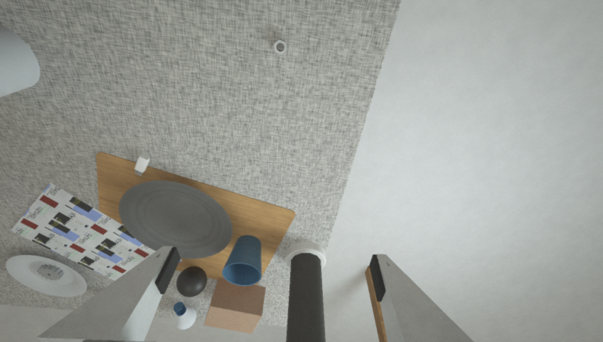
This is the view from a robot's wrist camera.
- Under 20 cm from my fingertips to the cup at column 244, row 255?
- no
- Approach-axis distance from fingertips to the nut at column 276, row 46, please.
- 29.2 cm
- how much to nudge the hand left or right for the plug at column 141, row 164
- 26.7 cm left
- How far forward of the tool tip is the plug at column 141, row 164, along the tool axis?
- 28.4 cm
- Is the gripper's aim off the nut at column 276, row 46 by no more than 3 cm?
- no
